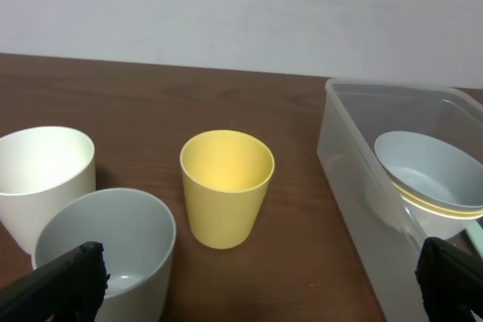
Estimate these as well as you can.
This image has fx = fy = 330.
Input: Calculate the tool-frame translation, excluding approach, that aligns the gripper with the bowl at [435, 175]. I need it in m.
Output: Right by 0.202 m, down by 0.123 m
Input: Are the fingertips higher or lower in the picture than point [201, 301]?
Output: Higher
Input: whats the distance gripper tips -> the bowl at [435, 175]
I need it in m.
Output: Approx. 0.339 m
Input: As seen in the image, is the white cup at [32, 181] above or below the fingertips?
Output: Above
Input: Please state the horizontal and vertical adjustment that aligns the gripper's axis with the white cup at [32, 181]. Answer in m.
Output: Left by 0.184 m, down by 0.076 m
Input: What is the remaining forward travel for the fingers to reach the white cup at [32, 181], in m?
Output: Approx. 0.155 m
